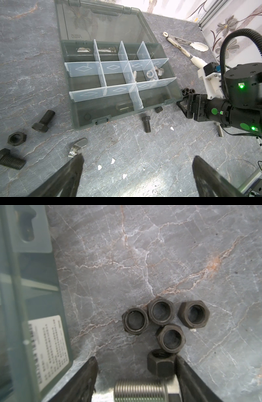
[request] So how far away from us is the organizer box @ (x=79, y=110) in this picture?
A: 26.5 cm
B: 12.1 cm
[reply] A
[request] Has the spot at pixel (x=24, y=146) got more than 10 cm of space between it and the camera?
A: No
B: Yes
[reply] B
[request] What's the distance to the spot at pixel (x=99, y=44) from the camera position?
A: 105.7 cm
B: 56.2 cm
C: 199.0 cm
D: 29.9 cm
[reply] D
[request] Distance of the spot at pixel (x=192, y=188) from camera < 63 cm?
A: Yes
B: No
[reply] A
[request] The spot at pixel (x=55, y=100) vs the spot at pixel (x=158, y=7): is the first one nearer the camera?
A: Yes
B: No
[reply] A
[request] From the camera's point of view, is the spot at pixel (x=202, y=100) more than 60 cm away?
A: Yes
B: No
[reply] B
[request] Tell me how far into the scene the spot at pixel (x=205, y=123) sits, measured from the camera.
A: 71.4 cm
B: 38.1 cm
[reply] B
